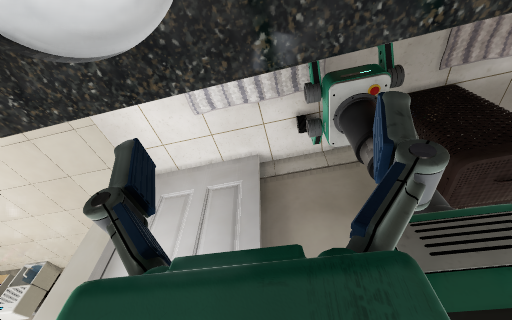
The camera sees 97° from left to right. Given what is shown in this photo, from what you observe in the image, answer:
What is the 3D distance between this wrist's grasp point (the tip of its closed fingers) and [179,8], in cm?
33.6

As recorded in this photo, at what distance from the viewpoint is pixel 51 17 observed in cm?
45.6

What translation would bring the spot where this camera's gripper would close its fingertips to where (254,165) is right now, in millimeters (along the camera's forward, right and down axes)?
(1383, -9, 51)

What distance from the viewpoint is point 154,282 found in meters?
0.046

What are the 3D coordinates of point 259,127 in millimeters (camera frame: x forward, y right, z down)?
(1458, 23, -210)

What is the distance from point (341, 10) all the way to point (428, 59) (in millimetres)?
1179

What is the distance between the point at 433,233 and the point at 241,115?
114.0 cm

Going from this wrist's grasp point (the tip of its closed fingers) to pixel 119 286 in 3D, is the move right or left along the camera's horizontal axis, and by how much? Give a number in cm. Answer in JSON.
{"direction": "left", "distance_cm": 2.7}

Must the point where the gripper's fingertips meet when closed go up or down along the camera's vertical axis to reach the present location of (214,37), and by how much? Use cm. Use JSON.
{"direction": "up", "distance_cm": 19.0}

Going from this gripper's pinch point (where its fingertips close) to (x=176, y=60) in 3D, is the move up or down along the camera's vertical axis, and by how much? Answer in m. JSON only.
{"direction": "up", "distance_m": 0.162}

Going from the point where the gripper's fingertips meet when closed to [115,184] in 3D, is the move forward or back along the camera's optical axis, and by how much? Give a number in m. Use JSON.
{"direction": "back", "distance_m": 0.029}

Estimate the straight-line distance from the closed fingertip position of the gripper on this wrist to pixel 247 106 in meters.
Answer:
1.274

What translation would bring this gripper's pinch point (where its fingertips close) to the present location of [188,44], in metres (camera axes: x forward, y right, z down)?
(0.258, -0.114, -0.182)

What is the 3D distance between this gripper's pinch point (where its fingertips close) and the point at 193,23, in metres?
0.329

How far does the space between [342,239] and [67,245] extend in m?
2.802

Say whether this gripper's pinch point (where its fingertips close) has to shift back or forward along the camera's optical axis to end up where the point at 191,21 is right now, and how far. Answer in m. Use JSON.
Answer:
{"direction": "forward", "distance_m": 0.236}

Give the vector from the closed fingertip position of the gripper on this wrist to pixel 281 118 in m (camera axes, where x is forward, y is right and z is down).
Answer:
(1.290, 0.161, -0.245)

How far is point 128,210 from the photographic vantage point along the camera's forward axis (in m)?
0.087

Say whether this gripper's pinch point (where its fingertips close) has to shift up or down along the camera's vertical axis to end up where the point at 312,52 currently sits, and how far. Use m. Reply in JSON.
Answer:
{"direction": "up", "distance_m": 0.172}

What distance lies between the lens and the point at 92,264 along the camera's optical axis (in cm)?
146.4
